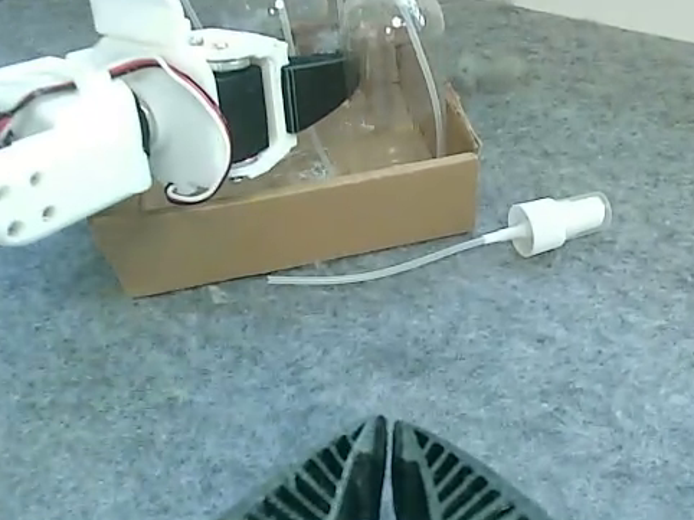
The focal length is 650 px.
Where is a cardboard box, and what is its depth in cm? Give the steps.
Position in the image: (271, 222)
Edge pixels: (90, 227), (479, 147)
Size in pixels = √((479 − 90)² + (227 − 147)²) = 397 px
Actual size ≈ 15.2 cm
Depth = focal length × actual size ÷ size in pixels = 650 × 15.2 ÷ 397 = 24.9 cm
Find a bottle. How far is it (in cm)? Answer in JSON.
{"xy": [393, 16], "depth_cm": 24.4}
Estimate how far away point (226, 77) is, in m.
0.213
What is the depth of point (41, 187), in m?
0.177
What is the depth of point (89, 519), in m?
0.207
